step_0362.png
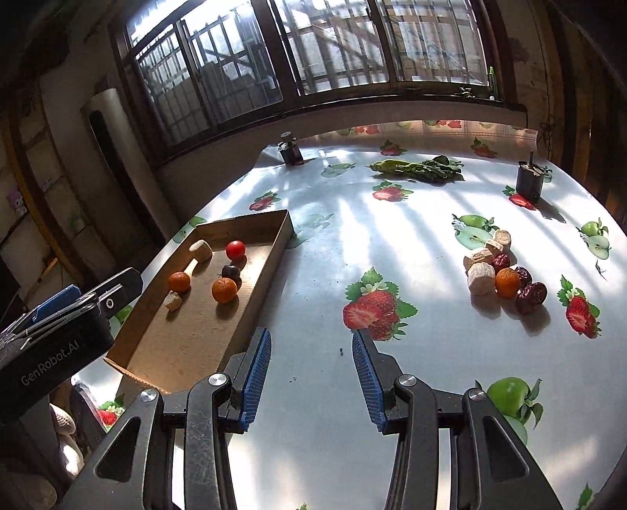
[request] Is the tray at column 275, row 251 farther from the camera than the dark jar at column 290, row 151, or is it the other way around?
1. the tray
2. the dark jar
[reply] 2.
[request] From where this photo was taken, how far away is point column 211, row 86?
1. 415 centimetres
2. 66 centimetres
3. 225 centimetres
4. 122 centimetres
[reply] 4.
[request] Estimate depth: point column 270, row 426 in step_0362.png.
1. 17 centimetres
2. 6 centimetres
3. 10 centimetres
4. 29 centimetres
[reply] 1.
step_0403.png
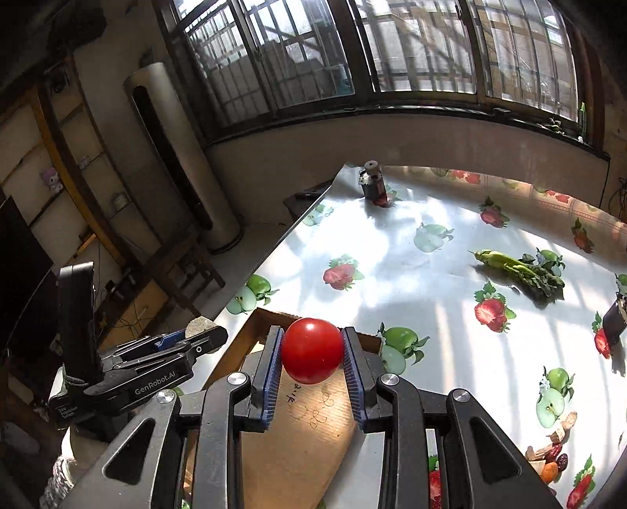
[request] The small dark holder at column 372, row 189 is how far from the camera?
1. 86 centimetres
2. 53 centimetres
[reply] 2.
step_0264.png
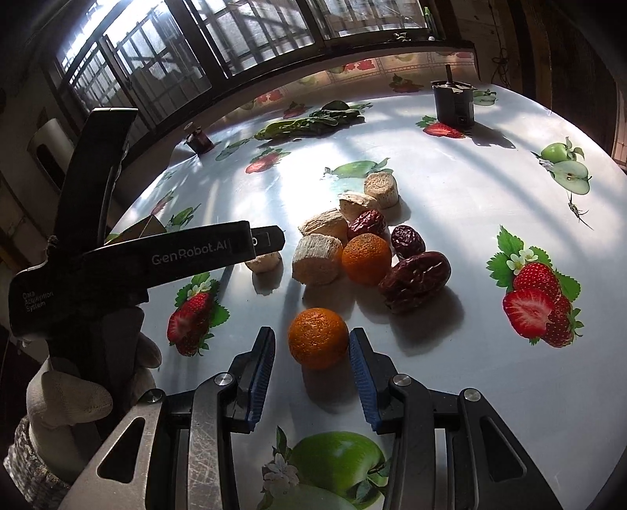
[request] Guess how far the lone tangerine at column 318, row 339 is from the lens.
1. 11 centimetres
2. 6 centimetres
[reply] 1.
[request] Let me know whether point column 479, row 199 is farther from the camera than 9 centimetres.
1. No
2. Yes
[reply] 2.
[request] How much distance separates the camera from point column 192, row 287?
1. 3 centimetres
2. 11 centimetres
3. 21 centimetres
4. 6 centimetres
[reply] 3.
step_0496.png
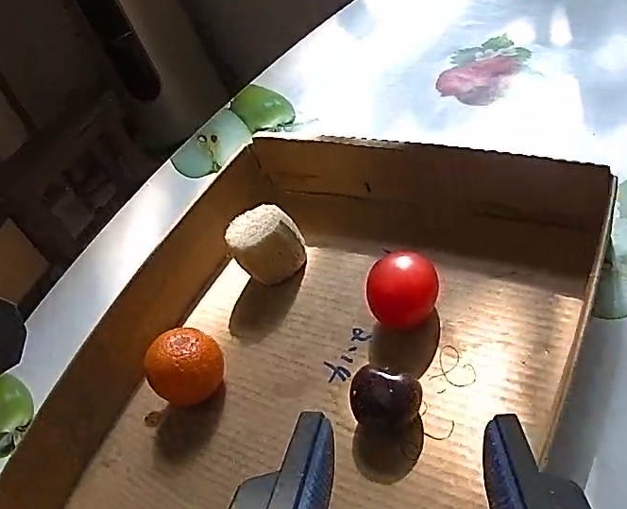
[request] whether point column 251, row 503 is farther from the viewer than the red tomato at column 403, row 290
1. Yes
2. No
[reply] 2.
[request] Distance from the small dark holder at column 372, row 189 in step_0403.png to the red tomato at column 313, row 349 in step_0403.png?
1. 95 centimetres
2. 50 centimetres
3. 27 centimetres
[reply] 2.
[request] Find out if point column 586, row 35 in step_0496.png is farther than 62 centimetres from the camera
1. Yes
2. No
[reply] 2.
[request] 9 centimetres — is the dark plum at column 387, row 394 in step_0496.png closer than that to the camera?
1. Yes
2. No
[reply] 2.
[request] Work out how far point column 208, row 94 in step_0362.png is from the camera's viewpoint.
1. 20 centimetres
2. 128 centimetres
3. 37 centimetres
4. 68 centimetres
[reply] 2.
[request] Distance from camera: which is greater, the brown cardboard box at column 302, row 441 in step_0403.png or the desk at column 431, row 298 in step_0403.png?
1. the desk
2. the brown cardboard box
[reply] 1.
